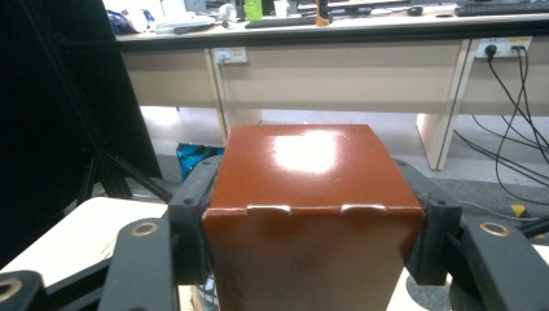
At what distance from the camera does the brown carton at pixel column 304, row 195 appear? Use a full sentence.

The picture puts the brown carton at pixel column 304, row 195 at a depth of 7.4 cm.

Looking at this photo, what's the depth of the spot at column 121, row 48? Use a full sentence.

The picture puts the spot at column 121, row 48 at a depth of 104.1 cm.

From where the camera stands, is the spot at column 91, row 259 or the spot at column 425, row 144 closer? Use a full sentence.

For the spot at column 91, row 259 versus the spot at column 425, row 144, closer to the camera is the spot at column 91, row 259.

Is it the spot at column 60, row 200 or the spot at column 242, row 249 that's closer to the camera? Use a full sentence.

In this photo, of the spot at column 60, row 200 and the spot at column 242, row 249, the one closer to the camera is the spot at column 242, row 249.

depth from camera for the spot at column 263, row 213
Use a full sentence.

From the lens, the spot at column 263, row 213 is about 7.0 cm away.

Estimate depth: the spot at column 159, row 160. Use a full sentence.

The range from the camera to the spot at column 159, row 160 is 186.3 cm.

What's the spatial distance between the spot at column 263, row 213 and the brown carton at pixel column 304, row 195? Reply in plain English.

Straight-line distance, the spot at column 263, row 213 to the brown carton at pixel column 304, row 195: 1.2 cm.

